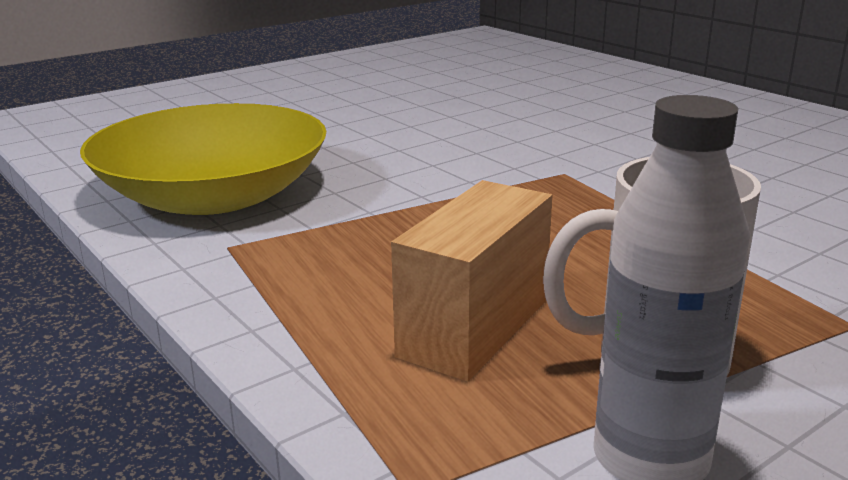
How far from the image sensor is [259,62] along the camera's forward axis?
174.52 inches

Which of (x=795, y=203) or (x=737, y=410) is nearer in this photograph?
(x=737, y=410)

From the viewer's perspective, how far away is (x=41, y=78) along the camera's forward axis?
4190mm

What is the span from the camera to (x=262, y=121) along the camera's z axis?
28.97 inches

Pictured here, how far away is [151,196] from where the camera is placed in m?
0.596

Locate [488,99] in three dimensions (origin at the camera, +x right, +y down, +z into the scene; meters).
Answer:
(0.069, -0.150, 0.911)

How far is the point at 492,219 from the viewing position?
45.6cm

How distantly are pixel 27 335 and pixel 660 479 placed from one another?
1.964m

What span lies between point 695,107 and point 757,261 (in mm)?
278

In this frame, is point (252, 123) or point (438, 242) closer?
point (438, 242)

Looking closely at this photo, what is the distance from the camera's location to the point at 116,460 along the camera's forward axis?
5.300 feet

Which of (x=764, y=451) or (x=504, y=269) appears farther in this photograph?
(x=504, y=269)

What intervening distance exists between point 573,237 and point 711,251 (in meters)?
0.101

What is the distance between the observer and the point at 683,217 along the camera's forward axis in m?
0.319

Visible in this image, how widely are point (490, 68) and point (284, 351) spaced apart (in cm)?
64.0

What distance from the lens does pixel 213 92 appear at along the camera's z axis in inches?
37.34

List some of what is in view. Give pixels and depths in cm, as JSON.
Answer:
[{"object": "block", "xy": [469, 277], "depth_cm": 41.5}, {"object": "bottle", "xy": [672, 298], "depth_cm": 32.8}]

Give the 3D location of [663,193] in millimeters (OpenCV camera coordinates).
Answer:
(91, -18, 322)
